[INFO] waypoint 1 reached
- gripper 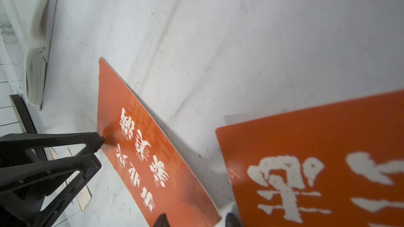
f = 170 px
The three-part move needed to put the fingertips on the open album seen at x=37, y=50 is 19.9 cm to the left, 6.9 cm up and 16.5 cm forward.
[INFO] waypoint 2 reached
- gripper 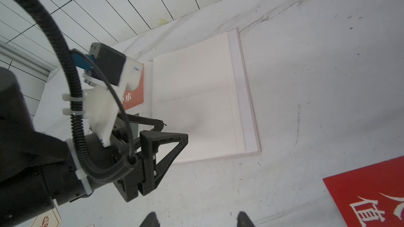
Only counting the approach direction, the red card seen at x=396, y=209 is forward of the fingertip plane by 6.8 cm.
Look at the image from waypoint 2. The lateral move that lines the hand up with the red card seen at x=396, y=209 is 21.8 cm to the right.
